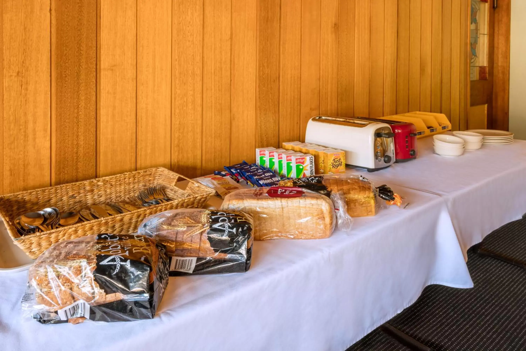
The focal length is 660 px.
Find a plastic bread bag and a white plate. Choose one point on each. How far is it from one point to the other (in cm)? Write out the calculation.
Plastic bread bag: pixel (97, 280), depth: about 135.6 cm
White plate: pixel (492, 132), depth: about 265.7 cm
Offset in the image plane: about 131.2 cm
Depth offset = 265.7 - 135.6 = 130.1 cm
Straight-line distance = sqrt(offset in the image plane^2 + depth offset^2) = sqrt(131.2^2 + 130.1^2) = 184.8 cm
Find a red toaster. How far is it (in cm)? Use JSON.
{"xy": [401, 138], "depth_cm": 224.7}
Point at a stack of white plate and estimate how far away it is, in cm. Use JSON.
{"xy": [494, 136], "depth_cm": 256.5}
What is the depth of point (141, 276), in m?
1.362
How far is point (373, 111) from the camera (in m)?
2.696
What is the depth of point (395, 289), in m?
1.779
